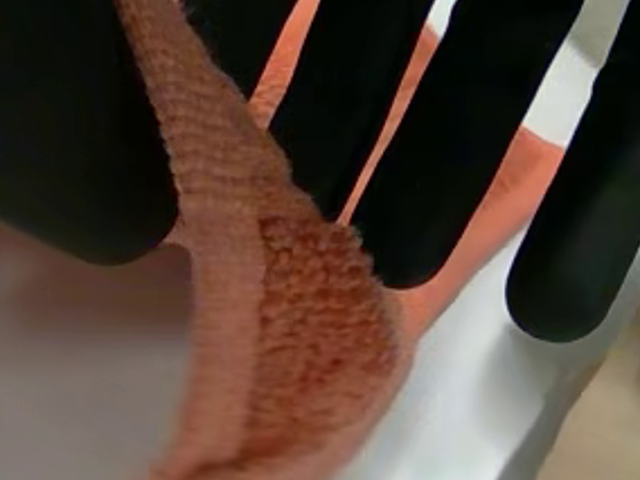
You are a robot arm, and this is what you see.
Find the depth of the spot at x=431, y=472. Report lengths in centimetres. Return JSON.
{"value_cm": 24.2}

whats closer to the camera the spot at x=14, y=323 or the spot at x=605, y=393
Return JSON.
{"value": "spot at x=14, y=323"}

Of the spot at x=179, y=386 and the spot at x=465, y=463, which has the smaller depth? Return JSON.
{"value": "spot at x=179, y=386"}

